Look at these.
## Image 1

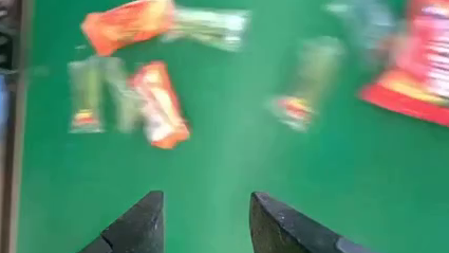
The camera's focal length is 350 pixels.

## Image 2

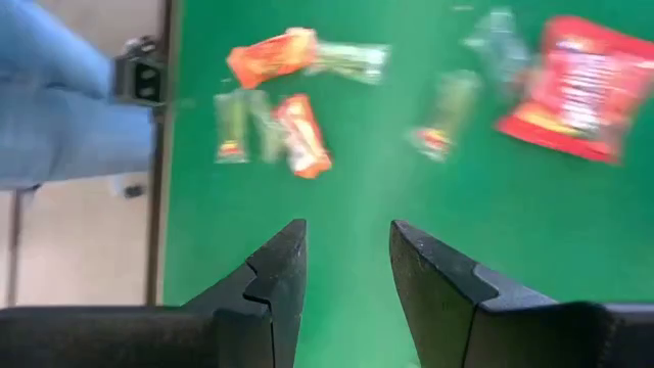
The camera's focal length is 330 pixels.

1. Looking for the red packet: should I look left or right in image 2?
right
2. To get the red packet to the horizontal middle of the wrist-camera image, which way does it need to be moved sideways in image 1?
left
